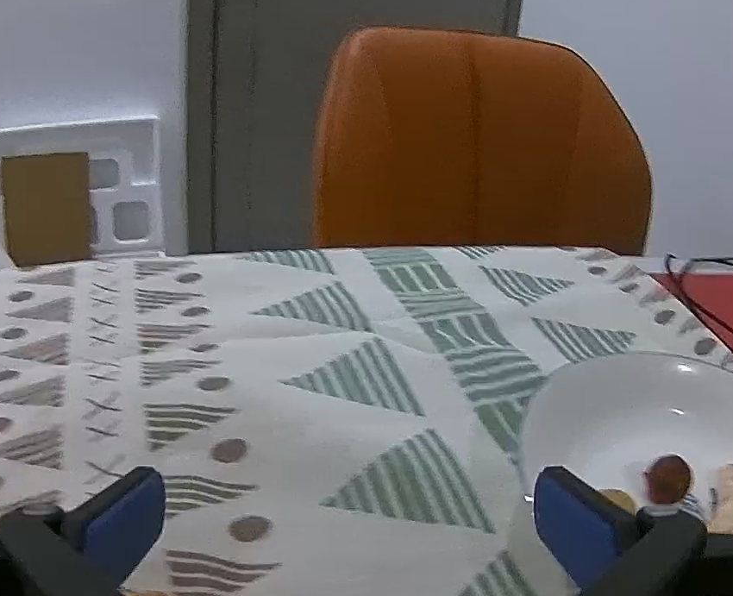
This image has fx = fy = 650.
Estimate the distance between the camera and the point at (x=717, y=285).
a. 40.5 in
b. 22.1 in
b
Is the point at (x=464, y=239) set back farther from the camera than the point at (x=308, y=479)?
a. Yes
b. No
a
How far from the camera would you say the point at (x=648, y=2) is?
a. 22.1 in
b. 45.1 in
b
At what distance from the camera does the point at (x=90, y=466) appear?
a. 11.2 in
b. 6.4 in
a
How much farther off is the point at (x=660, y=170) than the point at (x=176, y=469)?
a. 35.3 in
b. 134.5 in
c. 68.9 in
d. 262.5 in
a
